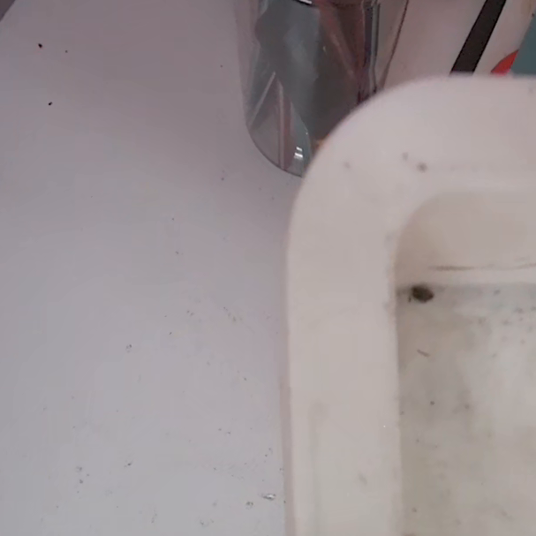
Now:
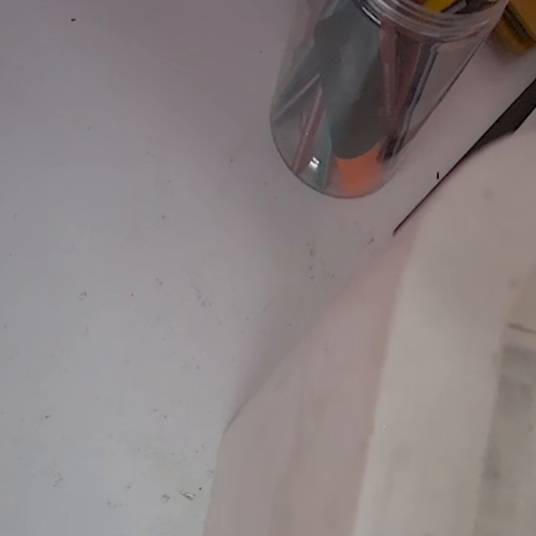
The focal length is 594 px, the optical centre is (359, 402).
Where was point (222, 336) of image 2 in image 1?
[259, 345]
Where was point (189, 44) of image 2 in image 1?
[156, 86]
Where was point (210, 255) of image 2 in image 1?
[228, 274]
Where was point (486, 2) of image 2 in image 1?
out of view
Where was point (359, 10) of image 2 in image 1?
out of view
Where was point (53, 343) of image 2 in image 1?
[116, 398]
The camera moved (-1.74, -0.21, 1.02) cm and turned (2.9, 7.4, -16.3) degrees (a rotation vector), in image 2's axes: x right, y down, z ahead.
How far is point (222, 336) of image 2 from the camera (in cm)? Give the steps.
Match in image 1: (259, 345)
Lens distortion: small
Corrected for the turn = (259, 345) rotated by (-2.9, -7.4, 16.3) degrees = (196, 336)
Shift in x = 196 - 222 = -26 px
Pixels from centre = 196 - 359 = -163 px
Depth = (focal length * move right - pixels from centre * move ahead) / shift = (594 * (-1.74) - (-163) * 1.02) / (-26) = (-1033.56 - (-166.26)) / (-26) = -867.3 / (-26) = 33.4 cm
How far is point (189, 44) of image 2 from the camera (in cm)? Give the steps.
Match in image 1: (156, 86)
Lens distortion: small, but non-square pixels can throw off triangulation
Estimated depth ~ 35.0 cm
